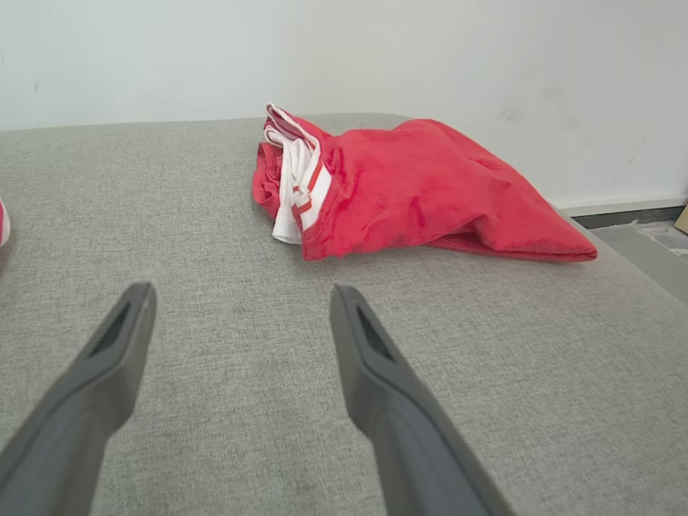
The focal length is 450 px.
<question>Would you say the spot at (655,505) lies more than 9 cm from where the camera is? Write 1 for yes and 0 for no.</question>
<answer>1</answer>
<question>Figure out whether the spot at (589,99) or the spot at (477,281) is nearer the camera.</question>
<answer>spot at (477,281)</answer>
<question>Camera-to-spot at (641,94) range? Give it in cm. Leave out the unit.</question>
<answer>91.5</answer>
